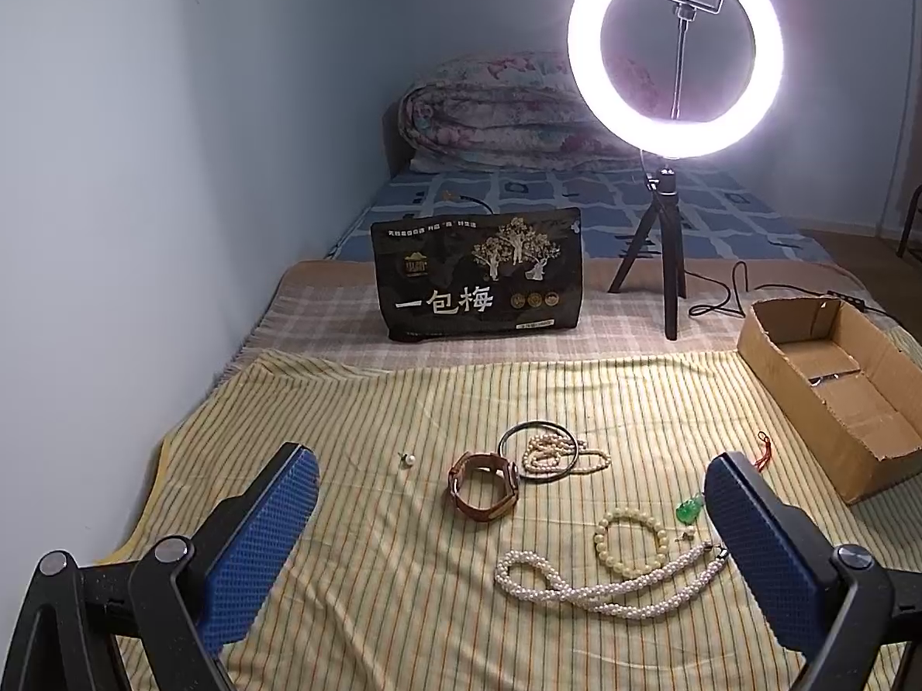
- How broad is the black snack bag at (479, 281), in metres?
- 0.144 metres
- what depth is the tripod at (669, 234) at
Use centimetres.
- 55.7 centimetres
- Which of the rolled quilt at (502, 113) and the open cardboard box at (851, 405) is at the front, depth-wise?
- the open cardboard box
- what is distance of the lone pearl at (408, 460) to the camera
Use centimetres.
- 40.0 centimetres
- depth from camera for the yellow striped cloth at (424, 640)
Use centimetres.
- 26.5 centimetres
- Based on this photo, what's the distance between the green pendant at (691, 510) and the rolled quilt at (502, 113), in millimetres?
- 1119 millimetres
